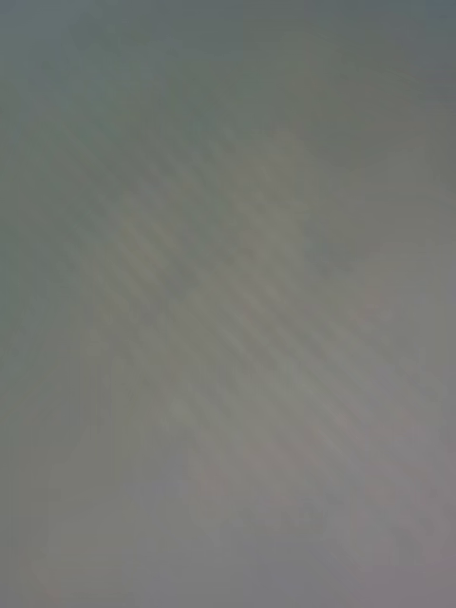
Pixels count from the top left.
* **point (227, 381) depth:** 352 mm
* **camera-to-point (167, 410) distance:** 353 mm
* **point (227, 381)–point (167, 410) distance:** 63 mm
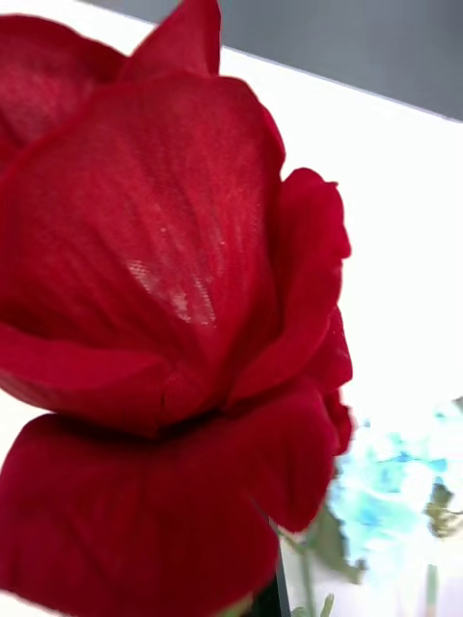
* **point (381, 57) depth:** 413 mm
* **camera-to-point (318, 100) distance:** 372 mm
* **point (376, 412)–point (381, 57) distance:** 381 mm
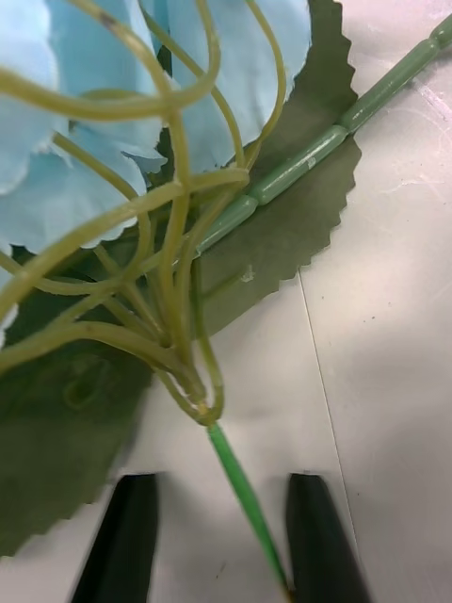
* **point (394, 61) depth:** 103 mm
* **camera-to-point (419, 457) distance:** 107 mm
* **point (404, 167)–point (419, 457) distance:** 84 mm
